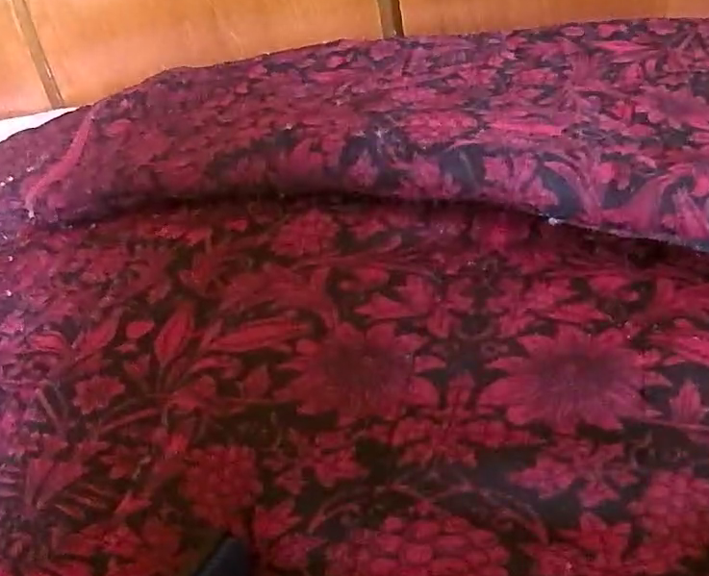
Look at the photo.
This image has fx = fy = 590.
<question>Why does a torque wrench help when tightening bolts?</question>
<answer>It lets you tighten a bolt to a set torque so it is neither too loose nor too tight.</answer>
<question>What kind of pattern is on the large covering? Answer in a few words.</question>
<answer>Red flowers and leaves on black</answer>
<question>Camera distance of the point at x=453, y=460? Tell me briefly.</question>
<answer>Maybe 12.4 cm.</answer>
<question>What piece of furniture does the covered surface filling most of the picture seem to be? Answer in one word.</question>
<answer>Bed</answer>
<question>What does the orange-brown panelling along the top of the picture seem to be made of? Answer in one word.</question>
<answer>Wood</answer>
